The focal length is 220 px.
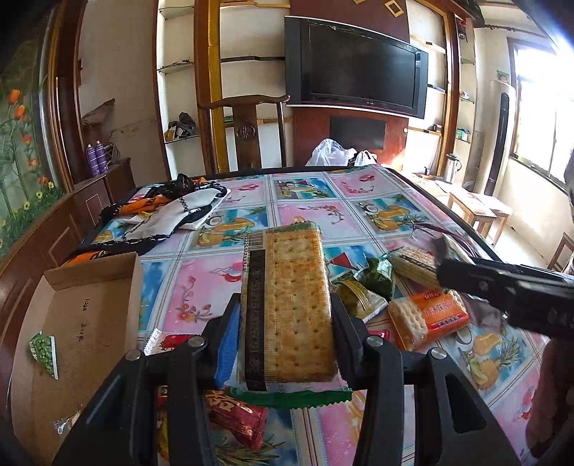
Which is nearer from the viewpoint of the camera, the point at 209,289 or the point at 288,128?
the point at 209,289

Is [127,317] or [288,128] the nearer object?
[127,317]

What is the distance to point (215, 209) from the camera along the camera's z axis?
16.51 inches

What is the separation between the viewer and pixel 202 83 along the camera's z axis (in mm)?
1065

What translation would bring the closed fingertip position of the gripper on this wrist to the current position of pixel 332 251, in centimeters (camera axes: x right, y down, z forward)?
(6.5, -2.1, 17.5)

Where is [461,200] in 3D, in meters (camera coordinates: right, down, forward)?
(1.224, -0.284, 1.157)

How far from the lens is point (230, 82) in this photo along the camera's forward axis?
3.774 feet

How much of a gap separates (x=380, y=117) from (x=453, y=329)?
1.83 m

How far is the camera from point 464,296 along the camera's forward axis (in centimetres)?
20.3

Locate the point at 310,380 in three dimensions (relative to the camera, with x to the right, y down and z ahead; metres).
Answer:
(0.011, 0.059, 0.080)

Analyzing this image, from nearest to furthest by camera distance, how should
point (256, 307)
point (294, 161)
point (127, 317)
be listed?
point (256, 307) < point (127, 317) < point (294, 161)

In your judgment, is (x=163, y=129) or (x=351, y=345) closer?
(x=351, y=345)

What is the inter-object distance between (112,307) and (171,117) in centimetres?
143.1

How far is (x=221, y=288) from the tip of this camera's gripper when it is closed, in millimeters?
144

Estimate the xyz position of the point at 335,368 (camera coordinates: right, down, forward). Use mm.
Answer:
(22, 55, 82)

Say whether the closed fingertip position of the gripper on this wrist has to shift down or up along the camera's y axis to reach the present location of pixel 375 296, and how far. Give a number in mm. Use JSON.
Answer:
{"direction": "down", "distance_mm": 23}

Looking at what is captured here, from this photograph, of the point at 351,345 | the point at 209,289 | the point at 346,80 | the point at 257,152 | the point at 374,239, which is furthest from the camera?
the point at 346,80

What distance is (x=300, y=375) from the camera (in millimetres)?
81

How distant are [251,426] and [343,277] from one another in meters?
0.18

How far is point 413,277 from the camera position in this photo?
0.755 ft

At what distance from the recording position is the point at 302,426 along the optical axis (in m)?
0.13

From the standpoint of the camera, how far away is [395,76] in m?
1.19

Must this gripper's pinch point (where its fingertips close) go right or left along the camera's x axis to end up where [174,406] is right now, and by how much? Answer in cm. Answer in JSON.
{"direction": "left", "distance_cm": 3.1}

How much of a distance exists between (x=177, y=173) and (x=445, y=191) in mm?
2137

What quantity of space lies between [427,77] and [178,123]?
200.2 cm

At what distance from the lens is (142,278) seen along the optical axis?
0.821 ft

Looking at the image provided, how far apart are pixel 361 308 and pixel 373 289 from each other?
0.04m
